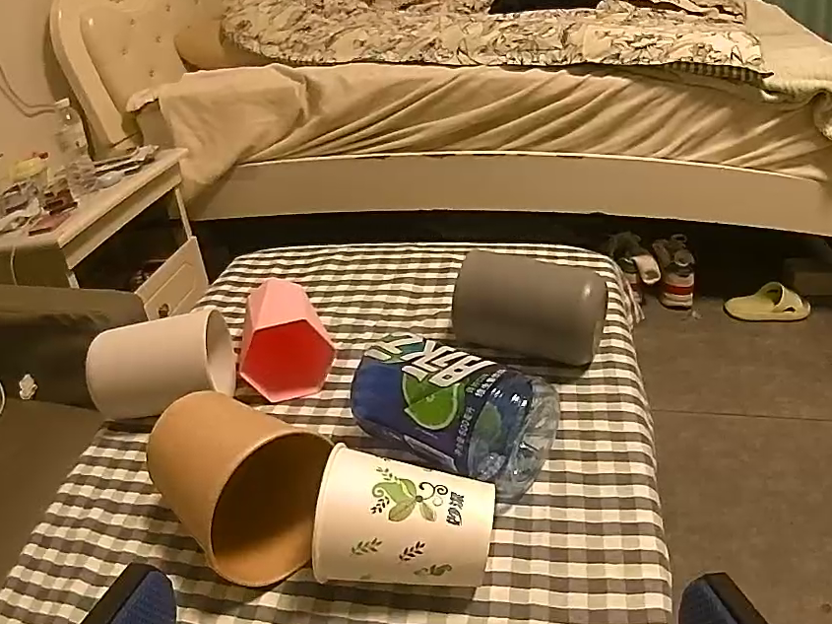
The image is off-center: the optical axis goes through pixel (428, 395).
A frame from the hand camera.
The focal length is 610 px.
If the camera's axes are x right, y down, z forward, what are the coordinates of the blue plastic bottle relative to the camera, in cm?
(1.4, 0.7, 32.0)
